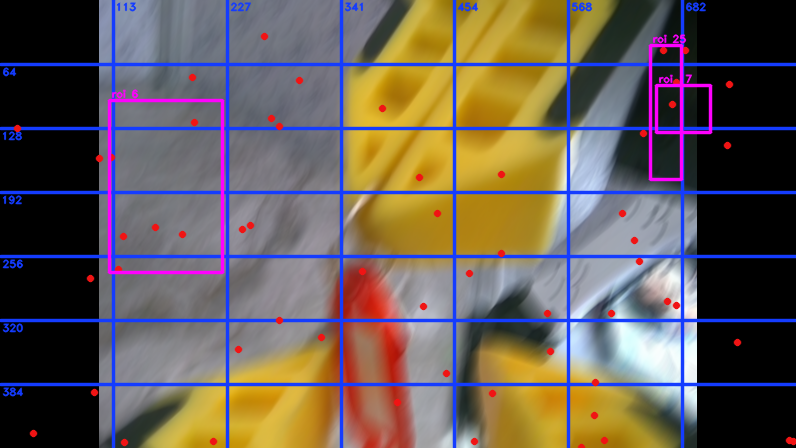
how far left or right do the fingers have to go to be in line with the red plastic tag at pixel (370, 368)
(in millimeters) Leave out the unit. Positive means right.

-8

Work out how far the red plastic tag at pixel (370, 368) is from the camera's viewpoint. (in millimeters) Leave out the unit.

81

